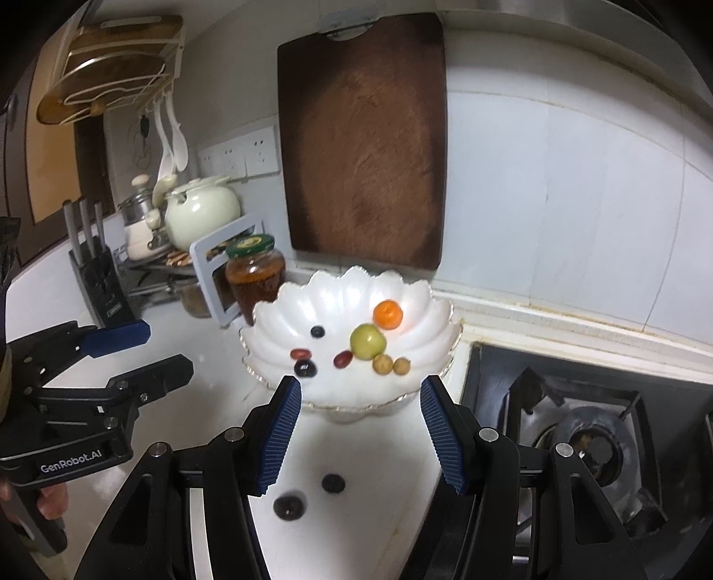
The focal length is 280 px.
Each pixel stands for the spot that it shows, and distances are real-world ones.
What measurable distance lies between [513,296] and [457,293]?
9.4 cm

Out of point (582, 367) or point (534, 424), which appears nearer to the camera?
point (534, 424)

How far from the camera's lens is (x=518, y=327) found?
0.394 m

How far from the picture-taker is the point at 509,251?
1.174 ft

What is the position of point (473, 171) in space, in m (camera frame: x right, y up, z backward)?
(0.155, 0.185, -0.322)

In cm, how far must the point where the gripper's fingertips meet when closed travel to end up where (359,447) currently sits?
17.8

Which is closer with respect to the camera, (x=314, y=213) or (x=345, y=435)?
(x=345, y=435)

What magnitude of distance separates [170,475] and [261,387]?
12.12 inches

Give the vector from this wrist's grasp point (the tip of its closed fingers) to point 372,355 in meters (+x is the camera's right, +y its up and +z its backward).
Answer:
(0.014, -0.026, -0.221)

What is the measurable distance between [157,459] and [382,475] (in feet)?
0.761

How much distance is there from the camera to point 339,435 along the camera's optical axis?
0.921ft

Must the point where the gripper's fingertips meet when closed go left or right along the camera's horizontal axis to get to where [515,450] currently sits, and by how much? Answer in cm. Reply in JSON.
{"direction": "right", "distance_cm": 4.5}

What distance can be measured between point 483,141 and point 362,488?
434 mm

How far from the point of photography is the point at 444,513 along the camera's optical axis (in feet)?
0.627

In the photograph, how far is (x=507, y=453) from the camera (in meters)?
0.064

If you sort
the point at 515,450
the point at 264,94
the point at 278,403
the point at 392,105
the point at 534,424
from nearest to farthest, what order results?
the point at 515,450, the point at 278,403, the point at 534,424, the point at 392,105, the point at 264,94

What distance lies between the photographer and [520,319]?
1.270ft

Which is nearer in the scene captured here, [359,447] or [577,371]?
[359,447]

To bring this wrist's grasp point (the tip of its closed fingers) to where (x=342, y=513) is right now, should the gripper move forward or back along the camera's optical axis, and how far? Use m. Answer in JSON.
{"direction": "forward", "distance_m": 0.073}

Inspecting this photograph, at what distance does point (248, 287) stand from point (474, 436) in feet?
1.283

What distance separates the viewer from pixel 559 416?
0.805 feet

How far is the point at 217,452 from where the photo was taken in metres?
0.065

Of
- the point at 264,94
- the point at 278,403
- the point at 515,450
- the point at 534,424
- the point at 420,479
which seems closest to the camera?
the point at 515,450

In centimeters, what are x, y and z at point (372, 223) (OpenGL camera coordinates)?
(1.8, 12.4, -39.8)

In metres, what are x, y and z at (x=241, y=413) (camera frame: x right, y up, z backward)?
(-0.150, -0.135, -0.307)

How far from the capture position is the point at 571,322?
34.5cm

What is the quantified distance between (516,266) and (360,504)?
1.225ft
